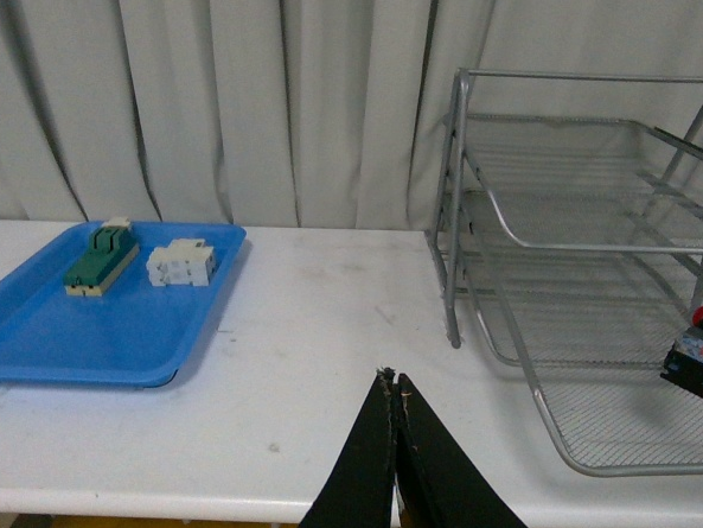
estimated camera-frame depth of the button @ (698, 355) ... 33.1 centimeters
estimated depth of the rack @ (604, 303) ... 58.5 centimeters
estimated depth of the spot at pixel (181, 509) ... 35.0 centimeters
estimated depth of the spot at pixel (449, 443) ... 7.7 centimeters
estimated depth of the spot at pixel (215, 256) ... 63.1 centimeters
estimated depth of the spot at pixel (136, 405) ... 42.9 centimeters
